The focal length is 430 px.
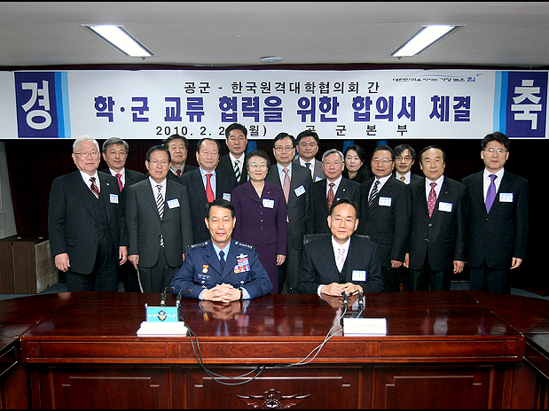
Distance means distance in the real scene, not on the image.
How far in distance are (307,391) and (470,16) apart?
8.79ft

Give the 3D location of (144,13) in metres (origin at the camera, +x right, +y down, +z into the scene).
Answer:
(-0.88, -1.30, 2.93)

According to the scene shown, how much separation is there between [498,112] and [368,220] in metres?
1.96

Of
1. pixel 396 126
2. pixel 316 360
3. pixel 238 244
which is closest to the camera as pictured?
pixel 316 360

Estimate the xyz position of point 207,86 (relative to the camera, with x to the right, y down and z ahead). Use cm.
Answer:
(-68, -122, 444)

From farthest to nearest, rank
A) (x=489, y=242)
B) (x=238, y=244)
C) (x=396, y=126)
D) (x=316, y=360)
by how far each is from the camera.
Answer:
(x=396, y=126) > (x=489, y=242) > (x=238, y=244) > (x=316, y=360)

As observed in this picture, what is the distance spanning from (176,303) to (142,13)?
197cm

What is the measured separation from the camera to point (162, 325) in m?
1.97

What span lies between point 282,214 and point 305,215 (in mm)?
348

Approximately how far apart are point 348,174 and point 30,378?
3.45 meters

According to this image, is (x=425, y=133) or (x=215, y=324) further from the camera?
(x=425, y=133)

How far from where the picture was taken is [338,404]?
6.73 feet

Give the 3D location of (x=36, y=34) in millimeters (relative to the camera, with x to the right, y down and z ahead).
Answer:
(-1894, -1360, 3467)

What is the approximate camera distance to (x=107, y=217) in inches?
137

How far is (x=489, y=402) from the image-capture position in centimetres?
206

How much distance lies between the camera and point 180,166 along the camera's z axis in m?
4.17

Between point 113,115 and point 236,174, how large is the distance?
148 cm

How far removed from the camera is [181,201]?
345cm

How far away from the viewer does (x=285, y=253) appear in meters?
3.62

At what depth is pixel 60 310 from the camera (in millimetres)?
2299

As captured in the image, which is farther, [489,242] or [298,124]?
[298,124]

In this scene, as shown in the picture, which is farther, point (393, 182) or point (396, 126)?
point (396, 126)

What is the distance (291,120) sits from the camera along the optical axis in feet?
14.7
